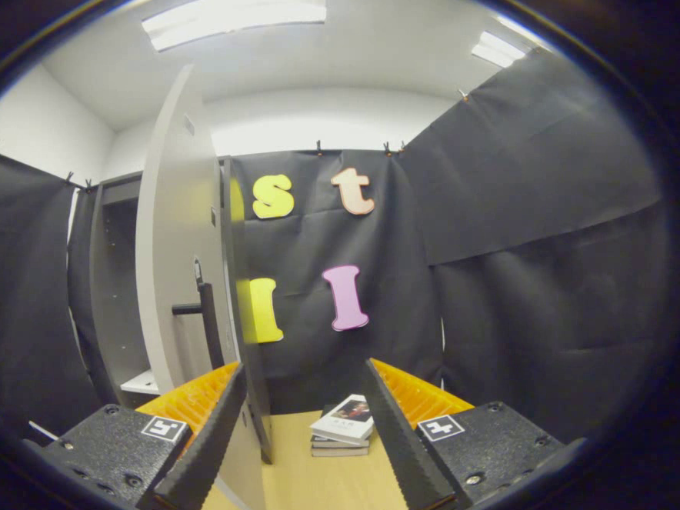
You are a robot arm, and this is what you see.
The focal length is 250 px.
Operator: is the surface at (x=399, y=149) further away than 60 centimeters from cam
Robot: Yes
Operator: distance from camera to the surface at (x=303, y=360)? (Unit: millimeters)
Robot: Approx. 860 millimeters
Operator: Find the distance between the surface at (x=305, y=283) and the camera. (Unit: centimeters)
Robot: Approx. 93.8 centimeters
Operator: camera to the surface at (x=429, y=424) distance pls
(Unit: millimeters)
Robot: Approx. 68 millimeters
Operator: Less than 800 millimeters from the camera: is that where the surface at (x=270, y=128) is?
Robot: No
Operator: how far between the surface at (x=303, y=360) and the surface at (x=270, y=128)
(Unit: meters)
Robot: Approx. 1.415 meters
